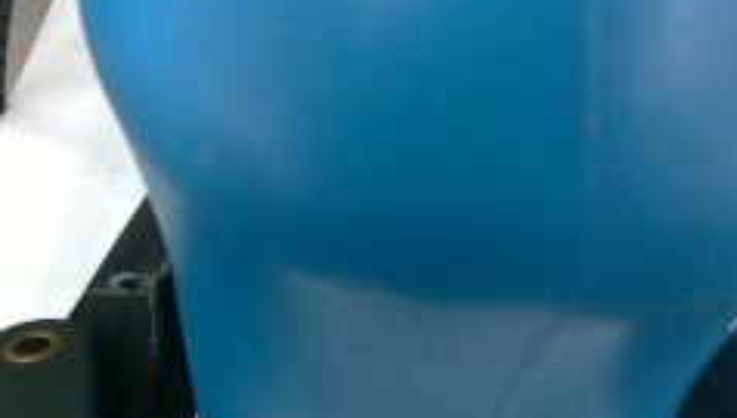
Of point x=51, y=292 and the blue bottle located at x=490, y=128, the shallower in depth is the blue bottle located at x=490, y=128.
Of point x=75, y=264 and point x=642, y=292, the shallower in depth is point x=642, y=292.
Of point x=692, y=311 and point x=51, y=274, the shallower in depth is point x=692, y=311.
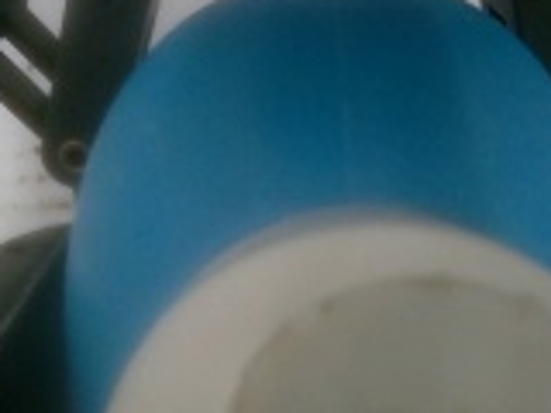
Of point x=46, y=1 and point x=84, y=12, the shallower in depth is point x=84, y=12.
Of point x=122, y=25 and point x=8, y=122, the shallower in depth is point x=122, y=25.
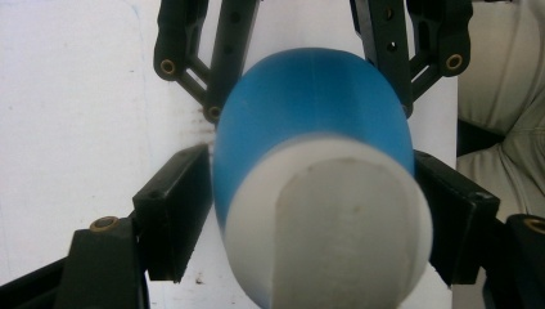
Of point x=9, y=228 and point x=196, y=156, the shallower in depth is point x=196, y=156.
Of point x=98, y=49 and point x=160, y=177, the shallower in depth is point x=160, y=177.
